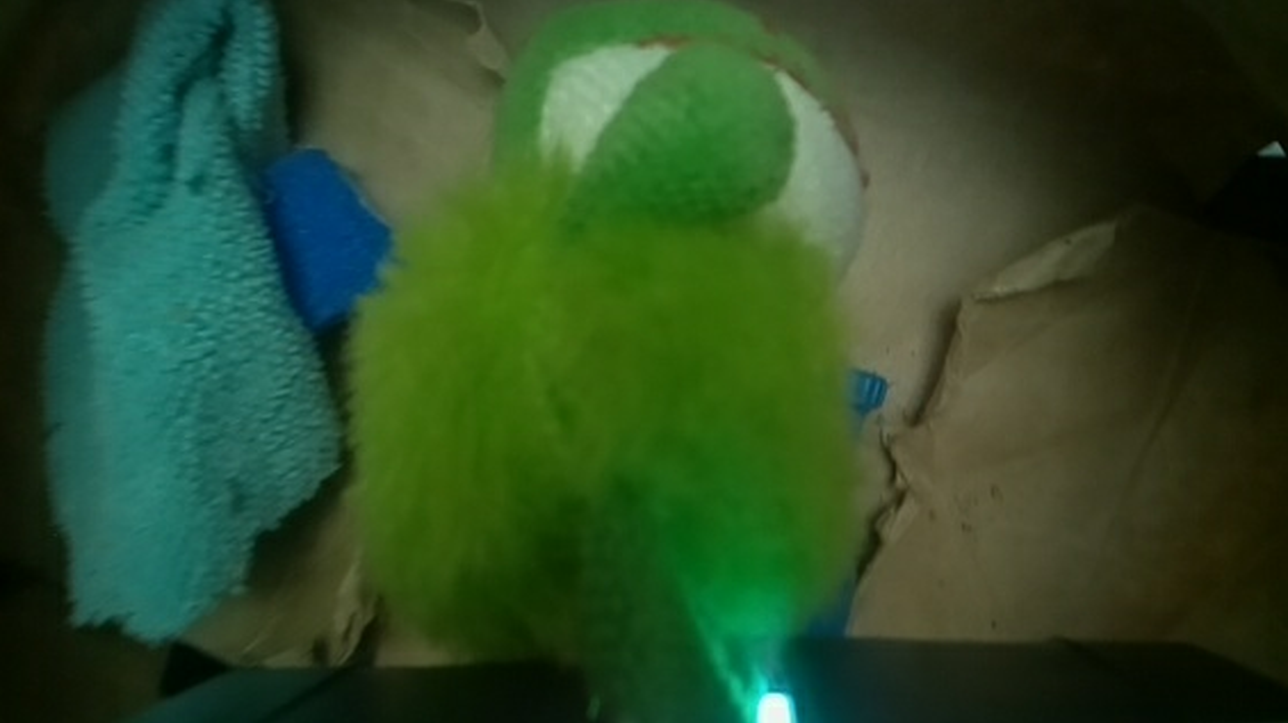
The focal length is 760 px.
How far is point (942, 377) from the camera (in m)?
0.156
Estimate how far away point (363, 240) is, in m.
0.136
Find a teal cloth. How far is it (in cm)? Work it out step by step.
Location: (190, 404)
Edge pixels: (131, 52), (216, 599)
Size in pixels = √((216 − 131)² + (599 − 52)²) = 554 px
True size ≈ 9.2 cm
Distance = focal length × true size / size in pixels = 760 × 9.2 / 554 = 12.6 cm
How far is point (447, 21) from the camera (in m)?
0.144
